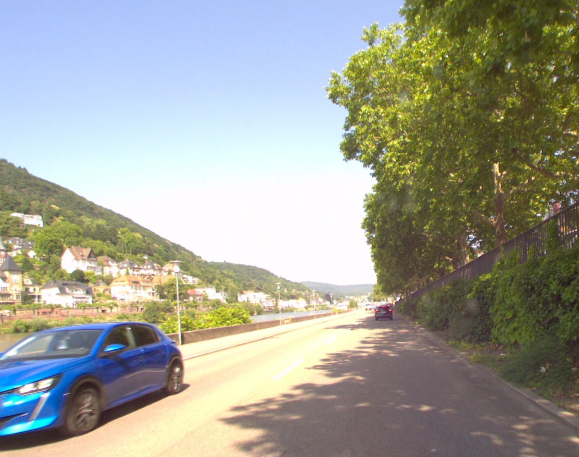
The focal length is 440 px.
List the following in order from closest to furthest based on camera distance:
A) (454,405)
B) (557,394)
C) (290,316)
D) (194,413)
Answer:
1. (557,394)
2. (454,405)
3. (194,413)
4. (290,316)

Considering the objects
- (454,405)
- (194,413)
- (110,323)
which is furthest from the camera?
(110,323)

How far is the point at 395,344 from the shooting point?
14.2 m

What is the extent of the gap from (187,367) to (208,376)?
2.72ft

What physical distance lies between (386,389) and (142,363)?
399cm

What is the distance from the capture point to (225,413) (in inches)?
233

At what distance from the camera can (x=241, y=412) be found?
6.00 metres

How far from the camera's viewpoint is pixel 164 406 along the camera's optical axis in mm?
6848

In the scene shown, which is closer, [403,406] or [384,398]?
[403,406]

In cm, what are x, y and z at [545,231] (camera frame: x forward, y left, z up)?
(853, -529, 0)

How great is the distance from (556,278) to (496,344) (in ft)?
17.6

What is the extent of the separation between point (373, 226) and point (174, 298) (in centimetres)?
2107

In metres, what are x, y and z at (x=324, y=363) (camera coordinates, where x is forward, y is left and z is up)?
(10.40, -0.83, -3.20)

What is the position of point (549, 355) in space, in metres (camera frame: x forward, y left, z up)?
(6.31, -4.16, -1.97)

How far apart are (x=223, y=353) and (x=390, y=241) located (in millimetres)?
23045

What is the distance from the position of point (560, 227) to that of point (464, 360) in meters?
3.76

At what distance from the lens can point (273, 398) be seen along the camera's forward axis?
6671 millimetres

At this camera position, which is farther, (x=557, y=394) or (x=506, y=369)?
(x=506, y=369)

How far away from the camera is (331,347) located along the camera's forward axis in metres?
14.3

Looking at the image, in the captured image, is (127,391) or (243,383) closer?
(127,391)

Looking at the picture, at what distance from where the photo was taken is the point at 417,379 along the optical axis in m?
7.67

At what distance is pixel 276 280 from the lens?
42734 mm

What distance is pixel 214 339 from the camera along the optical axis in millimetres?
22829
